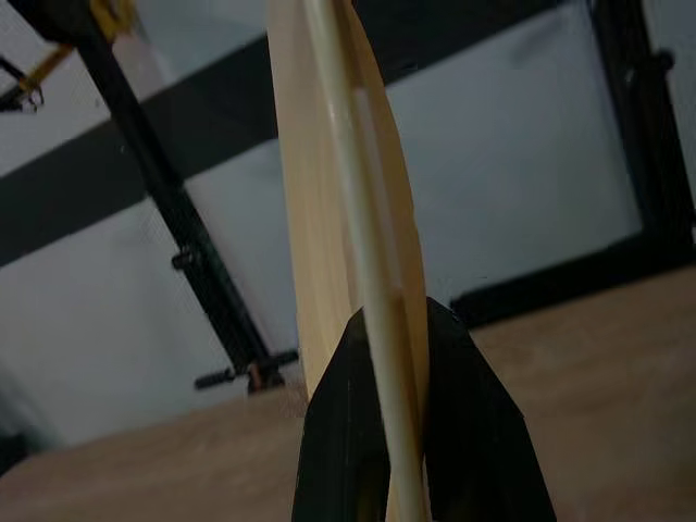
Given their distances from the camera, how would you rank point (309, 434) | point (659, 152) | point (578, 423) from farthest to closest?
point (659, 152) > point (578, 423) > point (309, 434)

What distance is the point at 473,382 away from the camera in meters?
0.07

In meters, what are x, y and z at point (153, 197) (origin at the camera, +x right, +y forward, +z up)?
(-0.409, 0.929, 0.120)

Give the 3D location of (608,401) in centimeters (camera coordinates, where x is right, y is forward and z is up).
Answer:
(19.6, 32.9, -11.1)

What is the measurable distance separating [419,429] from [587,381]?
0.35 metres

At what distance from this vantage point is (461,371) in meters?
0.07

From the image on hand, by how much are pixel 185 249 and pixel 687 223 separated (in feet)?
3.16

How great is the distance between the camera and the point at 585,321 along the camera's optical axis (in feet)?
1.42

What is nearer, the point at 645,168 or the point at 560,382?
the point at 560,382

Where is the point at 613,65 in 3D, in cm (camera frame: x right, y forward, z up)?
(45.9, 75.5, 32.4)

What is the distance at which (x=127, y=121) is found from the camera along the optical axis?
869mm

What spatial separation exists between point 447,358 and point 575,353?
38.0cm

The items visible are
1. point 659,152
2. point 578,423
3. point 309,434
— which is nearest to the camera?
point 309,434

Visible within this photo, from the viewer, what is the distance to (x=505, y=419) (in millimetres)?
67

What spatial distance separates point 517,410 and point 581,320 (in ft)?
1.39

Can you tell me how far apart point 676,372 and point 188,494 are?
17.25 inches

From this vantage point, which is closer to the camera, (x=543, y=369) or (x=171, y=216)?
(x=543, y=369)

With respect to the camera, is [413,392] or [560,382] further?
[560,382]

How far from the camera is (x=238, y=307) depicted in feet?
3.35

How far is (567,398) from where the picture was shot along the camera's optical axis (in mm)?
349

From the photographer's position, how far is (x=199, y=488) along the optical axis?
1.399 feet

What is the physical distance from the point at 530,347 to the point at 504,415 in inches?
15.67

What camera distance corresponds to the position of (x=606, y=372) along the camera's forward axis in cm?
35.8
